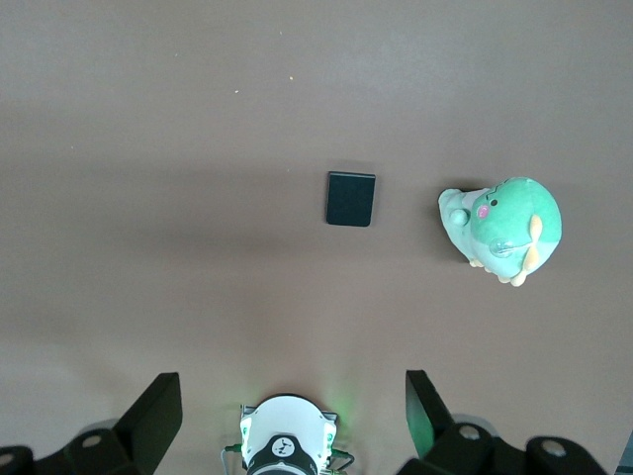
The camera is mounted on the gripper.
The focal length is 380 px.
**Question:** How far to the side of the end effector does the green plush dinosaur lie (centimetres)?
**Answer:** right 23.2 centimeters

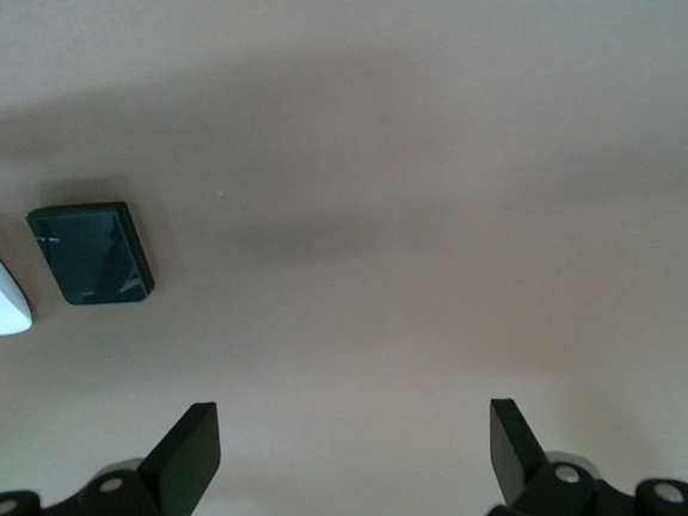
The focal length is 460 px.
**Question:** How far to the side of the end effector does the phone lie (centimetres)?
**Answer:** left 21.5 centimeters

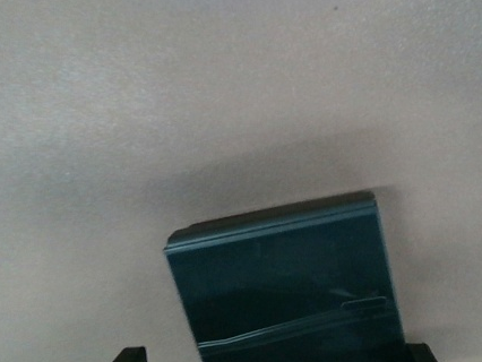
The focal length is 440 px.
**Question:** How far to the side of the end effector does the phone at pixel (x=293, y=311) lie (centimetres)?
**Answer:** right 0.7 centimeters

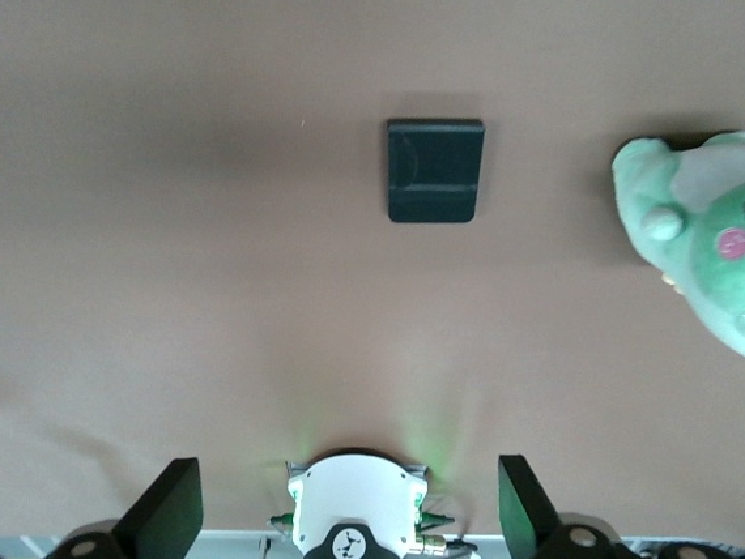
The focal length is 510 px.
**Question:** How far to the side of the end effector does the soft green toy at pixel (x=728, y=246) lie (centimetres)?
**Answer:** right 20.2 centimeters

